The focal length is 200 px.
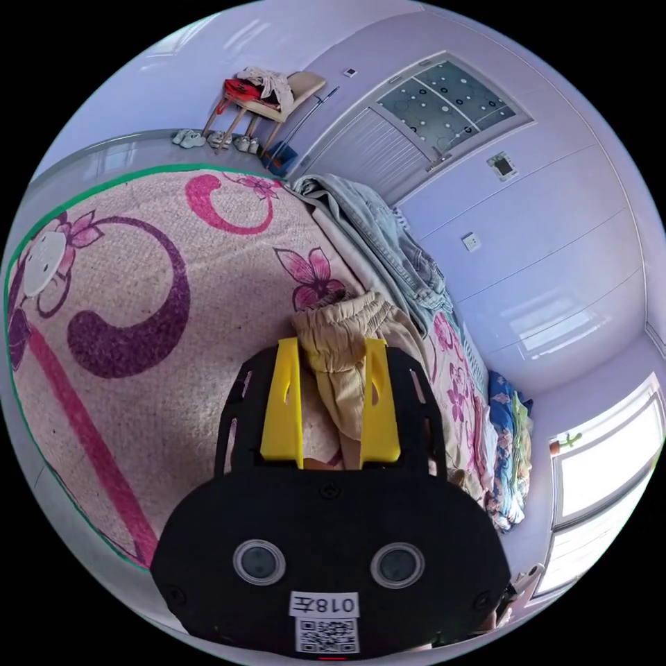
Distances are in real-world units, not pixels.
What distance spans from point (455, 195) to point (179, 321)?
188.1 cm

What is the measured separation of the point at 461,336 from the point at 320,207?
1341mm

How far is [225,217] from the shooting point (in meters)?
0.203

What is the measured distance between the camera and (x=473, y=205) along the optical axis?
43.85 inches

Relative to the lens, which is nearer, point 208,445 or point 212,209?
point 208,445

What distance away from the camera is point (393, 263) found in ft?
1.261

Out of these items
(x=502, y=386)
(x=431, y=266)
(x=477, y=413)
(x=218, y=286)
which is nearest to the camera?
(x=218, y=286)

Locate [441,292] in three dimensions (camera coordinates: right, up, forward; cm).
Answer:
(26.4, 11.4, 43.3)

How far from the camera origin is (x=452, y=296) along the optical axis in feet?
5.178

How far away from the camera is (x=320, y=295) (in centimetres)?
29.8

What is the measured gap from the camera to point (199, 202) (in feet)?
0.575

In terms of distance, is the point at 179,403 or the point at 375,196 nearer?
the point at 179,403

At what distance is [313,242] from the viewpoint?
0.340m

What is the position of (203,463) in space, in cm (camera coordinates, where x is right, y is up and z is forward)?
(-10.7, -10.1, 11.7)

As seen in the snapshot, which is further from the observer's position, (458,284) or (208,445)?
(458,284)

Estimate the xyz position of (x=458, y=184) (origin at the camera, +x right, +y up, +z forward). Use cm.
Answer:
(99.1, 123.8, 107.9)

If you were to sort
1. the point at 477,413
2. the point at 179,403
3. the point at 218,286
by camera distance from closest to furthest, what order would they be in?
the point at 179,403
the point at 218,286
the point at 477,413

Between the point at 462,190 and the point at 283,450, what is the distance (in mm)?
1913

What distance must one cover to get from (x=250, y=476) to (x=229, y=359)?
0.143 m

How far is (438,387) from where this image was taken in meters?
0.584

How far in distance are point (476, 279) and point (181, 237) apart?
6.320ft

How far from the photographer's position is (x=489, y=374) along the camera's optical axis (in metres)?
1.646

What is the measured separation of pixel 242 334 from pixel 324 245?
26.6 centimetres
